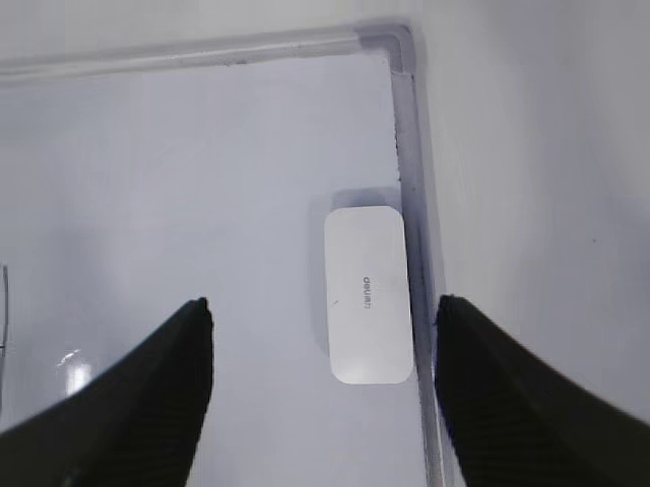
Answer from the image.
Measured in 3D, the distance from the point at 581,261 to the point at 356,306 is 0.18 metres.
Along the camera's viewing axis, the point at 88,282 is 0.42 metres out.
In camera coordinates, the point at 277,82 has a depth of 0.43 metres.
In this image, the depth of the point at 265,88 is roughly 0.43 metres.
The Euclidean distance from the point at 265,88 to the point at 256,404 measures 0.26 metres.
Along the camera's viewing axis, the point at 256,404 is 0.40 metres out.
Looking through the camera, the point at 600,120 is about 0.40 metres away.
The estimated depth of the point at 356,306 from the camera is 0.37 metres.
